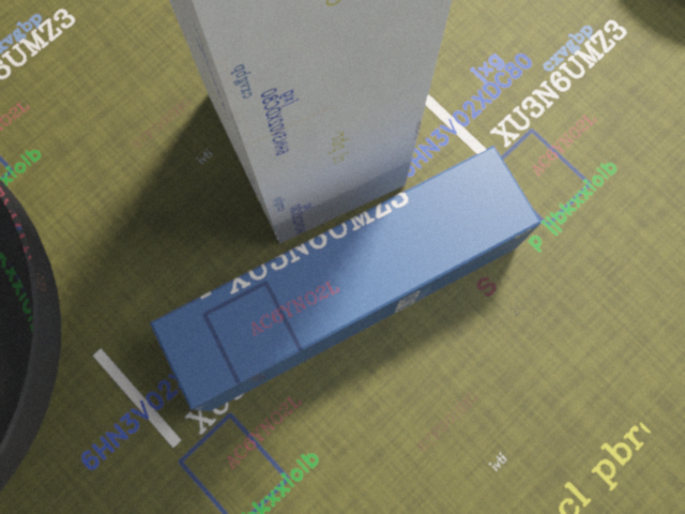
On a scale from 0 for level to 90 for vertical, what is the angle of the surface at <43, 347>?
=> 89°.
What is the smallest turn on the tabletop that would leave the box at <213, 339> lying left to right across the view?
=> 28°.
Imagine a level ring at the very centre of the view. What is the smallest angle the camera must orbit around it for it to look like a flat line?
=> 77°.
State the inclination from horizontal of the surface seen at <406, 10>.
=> 90°.
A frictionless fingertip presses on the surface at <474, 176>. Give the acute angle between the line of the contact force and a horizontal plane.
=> 90°.
